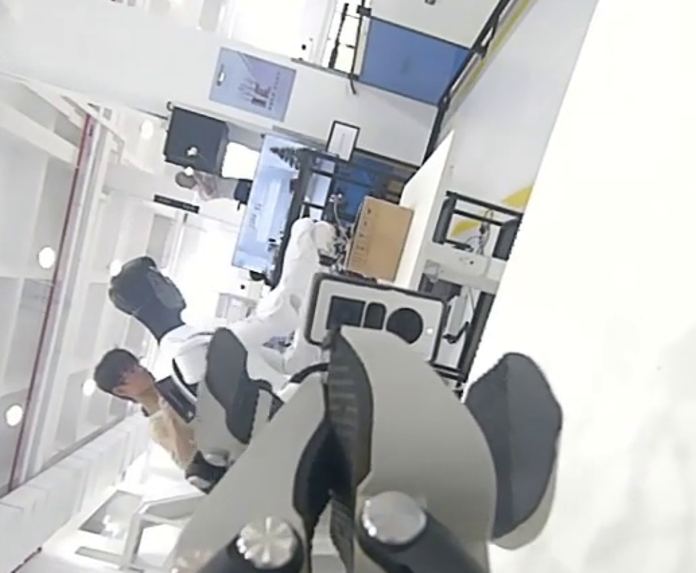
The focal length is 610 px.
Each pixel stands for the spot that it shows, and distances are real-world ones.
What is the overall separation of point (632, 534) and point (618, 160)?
26.1 centimetres

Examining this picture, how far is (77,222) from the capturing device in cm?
470.6

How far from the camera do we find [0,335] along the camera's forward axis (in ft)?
14.212

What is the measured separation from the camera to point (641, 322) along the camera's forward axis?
13.17 inches

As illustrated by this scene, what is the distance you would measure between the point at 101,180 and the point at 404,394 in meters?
5.121

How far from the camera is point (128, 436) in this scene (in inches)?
211.59

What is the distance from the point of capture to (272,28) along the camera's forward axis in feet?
17.630

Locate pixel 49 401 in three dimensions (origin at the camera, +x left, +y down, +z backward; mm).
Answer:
(2348, 955, -4769)

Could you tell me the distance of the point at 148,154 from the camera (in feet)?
16.745

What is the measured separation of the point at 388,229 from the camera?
6.326 ft

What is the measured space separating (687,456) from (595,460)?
79 mm

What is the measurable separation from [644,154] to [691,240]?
0.329ft

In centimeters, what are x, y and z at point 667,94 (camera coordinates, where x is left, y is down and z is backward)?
(-20.1, -11.6, -38.4)

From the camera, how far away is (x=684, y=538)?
246 millimetres

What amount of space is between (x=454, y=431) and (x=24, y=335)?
5169mm

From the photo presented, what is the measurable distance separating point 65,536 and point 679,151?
547.4cm

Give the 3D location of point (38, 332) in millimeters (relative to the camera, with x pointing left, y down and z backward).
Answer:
(2367, 407, -4726)

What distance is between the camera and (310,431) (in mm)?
107
